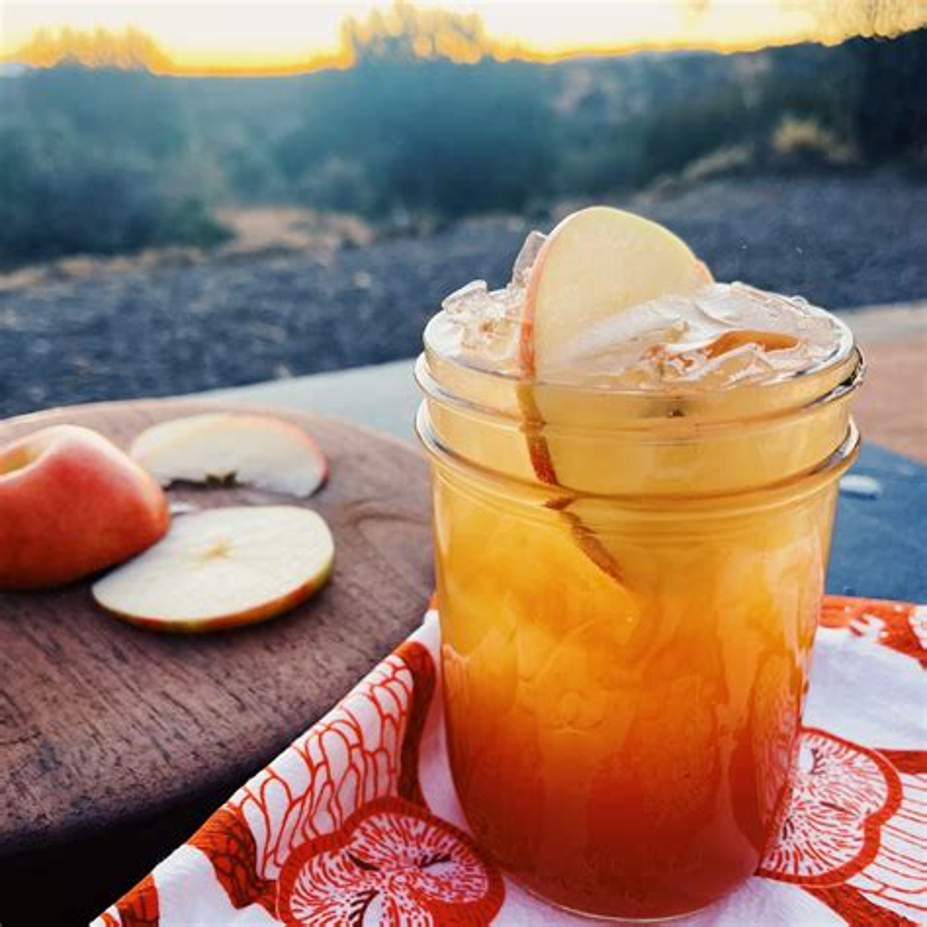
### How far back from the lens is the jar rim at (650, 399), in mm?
302 millimeters.

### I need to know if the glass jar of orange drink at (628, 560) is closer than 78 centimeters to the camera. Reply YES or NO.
YES.

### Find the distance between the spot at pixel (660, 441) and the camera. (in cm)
30.6 centimeters.

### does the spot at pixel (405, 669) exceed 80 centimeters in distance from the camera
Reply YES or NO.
NO.

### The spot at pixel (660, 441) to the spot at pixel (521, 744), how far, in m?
0.079 meters.

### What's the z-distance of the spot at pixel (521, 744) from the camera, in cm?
34.9 centimeters.

